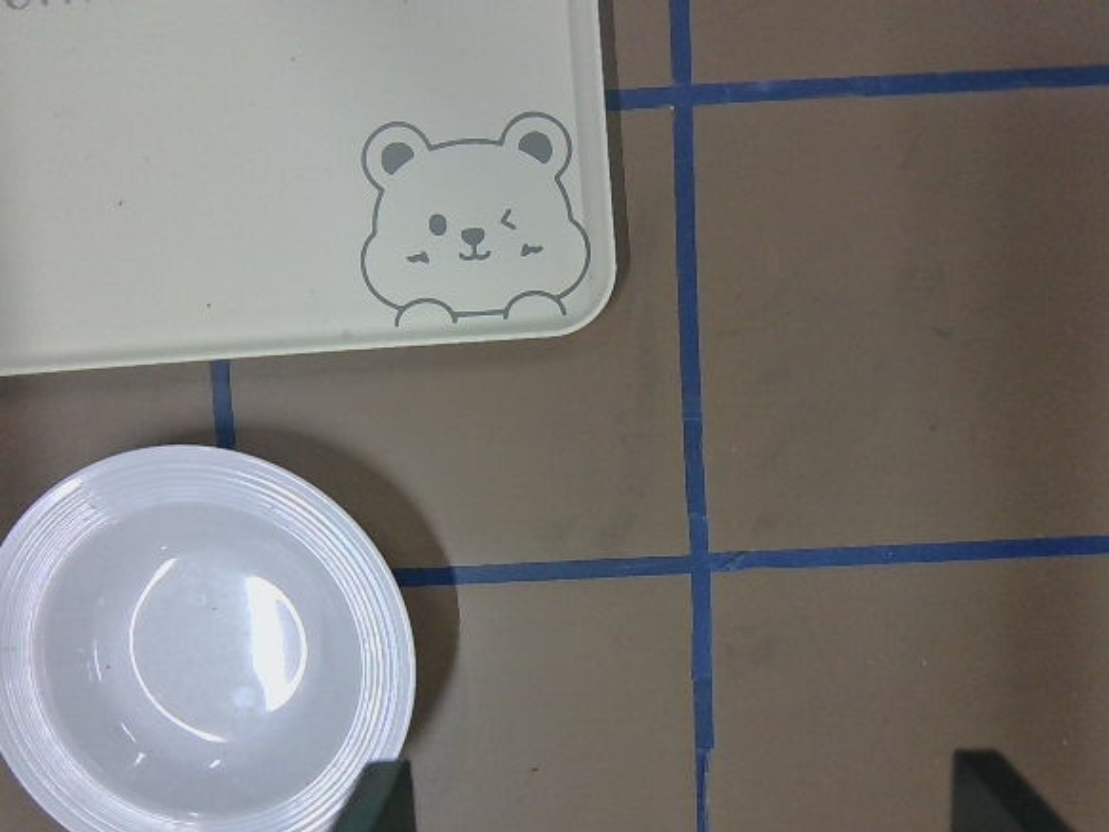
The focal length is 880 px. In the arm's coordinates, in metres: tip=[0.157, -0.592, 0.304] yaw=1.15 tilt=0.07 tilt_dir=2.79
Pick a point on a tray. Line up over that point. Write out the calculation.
Tray: pixel (268, 175)
Going straight down, the gripper lands at: (640, 542)
Gap right in the image ≈ -0.184 m
Gap up in the image ≈ 0.193 m
Image right, in the arm's axes = (cos(yaw), sin(yaw)) = (cos(1.15), sin(1.15)) = (0.408, 0.913)
Image up, in the arm's axes = (-sin(yaw), cos(yaw)) = (-0.913, 0.408)
Move = gap right × image right + gap up × image up = -0.184 × (0.408, 0.913) + 0.193 × (-0.913, 0.408) = (-0.251, -0.089) m
Goal = tip + move = (0.157, -0.592) + (-0.251, -0.089) = (-0.094, -0.681) m
Length of the move = √((-0.251)² + (-0.089)²) = 0.266 m
Lined up to begin with (within 0.02 m)? 0.266 ≥ 0.02, so no
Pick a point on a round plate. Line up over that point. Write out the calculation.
Round plate: pixel (209, 641)
Going straight down, the gripper lands at: (640, 542)
Gap right in the image ≈ -0.230 m
Gap up in the image ≈ -0.047 m
Image right, in the arm's axes = (cos(yaw), sin(yaw)) = (cos(1.15), sin(1.15)) = (0.408, 0.913)
Image up, in the arm's axes = (-sin(yaw), cos(yaw)) = (-0.913, 0.408)
Move = gap right × image right + gap up × image up = -0.230 × (0.408, 0.913) + (-0.047) × (-0.913, 0.408) = (-0.051, -0.229) m
Goal = tip + move = (0.157, -0.592) + (-0.051, -0.229) = (0.106, -0.821) m
Length of the move = √((-0.051)² + (-0.229)²) = 0.235 m
Lined up to begin with (within 0.02 m)? 0.235 ≥ 0.02, so no
